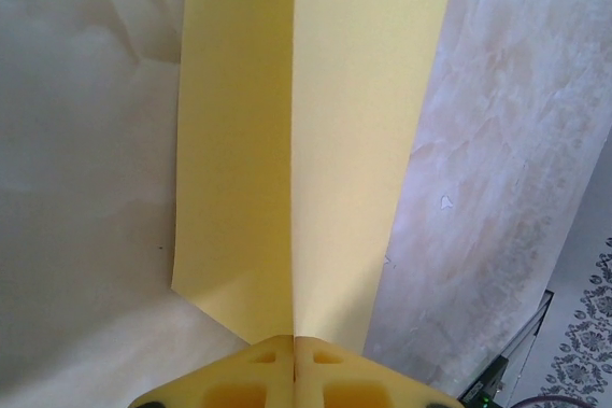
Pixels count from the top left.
The distance separating the yellow sheet at (282,173) from the fingertips is 41 mm.
